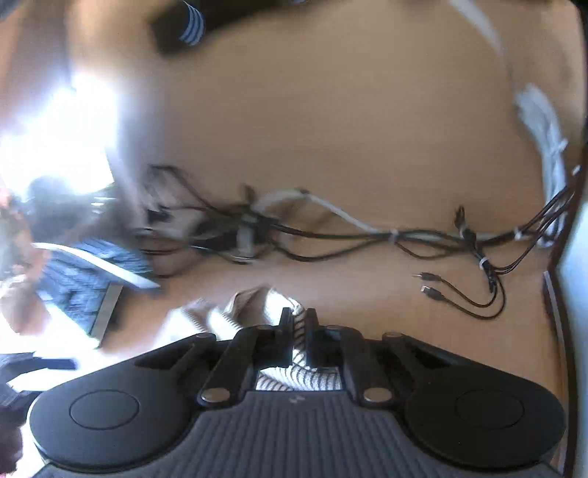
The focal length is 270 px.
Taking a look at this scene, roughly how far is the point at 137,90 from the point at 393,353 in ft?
1.699

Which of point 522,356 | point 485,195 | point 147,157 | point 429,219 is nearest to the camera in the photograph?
point 522,356

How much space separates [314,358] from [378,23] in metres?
0.298

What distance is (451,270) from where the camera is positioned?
28.3 centimetres

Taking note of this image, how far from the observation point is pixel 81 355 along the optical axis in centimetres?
31.3

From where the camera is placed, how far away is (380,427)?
0.047 meters

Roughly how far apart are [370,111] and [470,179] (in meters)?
0.141

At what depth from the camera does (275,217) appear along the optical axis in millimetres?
368

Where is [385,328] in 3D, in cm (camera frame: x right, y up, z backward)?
(8.4, -7.4, -25.6)

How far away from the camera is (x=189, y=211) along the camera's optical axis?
0.477 metres

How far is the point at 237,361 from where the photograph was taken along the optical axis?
0.073m

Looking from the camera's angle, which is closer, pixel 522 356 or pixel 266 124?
pixel 522 356

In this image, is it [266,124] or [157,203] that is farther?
[157,203]

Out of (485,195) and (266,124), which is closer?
(485,195)

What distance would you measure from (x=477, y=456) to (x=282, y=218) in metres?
0.358

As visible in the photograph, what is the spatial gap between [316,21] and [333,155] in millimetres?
168

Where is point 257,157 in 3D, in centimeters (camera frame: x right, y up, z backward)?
(-5.7, 13.2, -38.2)

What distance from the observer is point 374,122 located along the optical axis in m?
0.289

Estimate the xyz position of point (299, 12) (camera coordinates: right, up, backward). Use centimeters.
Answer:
(0.2, 25.7, -22.5)

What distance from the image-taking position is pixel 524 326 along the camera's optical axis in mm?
204

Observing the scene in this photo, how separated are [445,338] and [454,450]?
0.737 ft

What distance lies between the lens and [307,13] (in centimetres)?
22.2

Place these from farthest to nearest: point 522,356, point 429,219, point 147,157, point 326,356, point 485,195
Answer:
1. point 147,157
2. point 429,219
3. point 485,195
4. point 522,356
5. point 326,356
